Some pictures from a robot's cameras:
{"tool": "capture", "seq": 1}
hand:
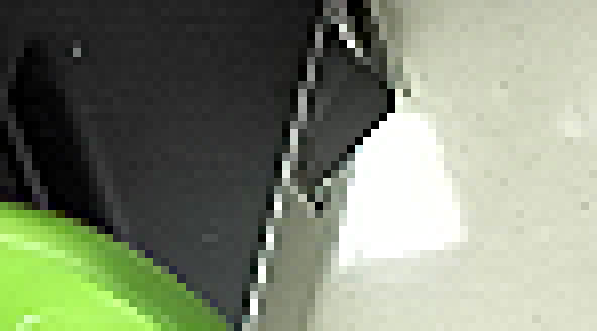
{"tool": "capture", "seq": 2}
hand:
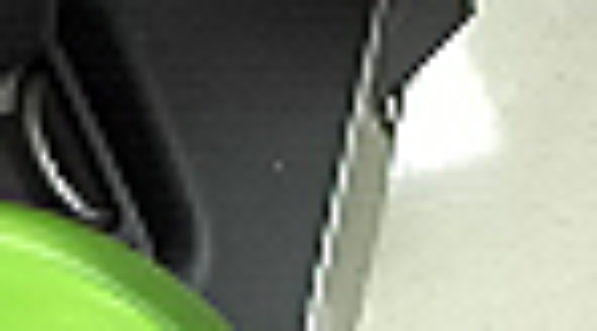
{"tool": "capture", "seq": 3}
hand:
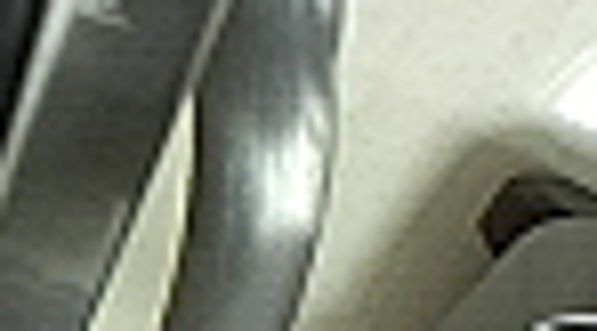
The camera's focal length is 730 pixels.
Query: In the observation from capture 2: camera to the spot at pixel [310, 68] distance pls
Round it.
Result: ~0.46 meters.
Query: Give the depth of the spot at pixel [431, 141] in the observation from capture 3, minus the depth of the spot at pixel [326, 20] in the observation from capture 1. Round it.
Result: 0.30 meters.
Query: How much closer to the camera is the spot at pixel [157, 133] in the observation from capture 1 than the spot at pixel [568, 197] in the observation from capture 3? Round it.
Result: 0.21 meters.
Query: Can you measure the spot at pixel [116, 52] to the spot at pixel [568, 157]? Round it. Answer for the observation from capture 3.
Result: ~0.69 meters.
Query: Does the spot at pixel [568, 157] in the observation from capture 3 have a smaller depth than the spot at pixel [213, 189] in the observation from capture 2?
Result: No.
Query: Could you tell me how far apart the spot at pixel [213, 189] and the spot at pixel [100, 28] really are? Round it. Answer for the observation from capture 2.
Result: ~0.14 meters.
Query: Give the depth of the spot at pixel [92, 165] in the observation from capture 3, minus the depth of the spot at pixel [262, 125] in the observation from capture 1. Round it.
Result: -0.34 meters.
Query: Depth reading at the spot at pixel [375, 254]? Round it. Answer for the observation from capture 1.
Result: ~0.82 meters.
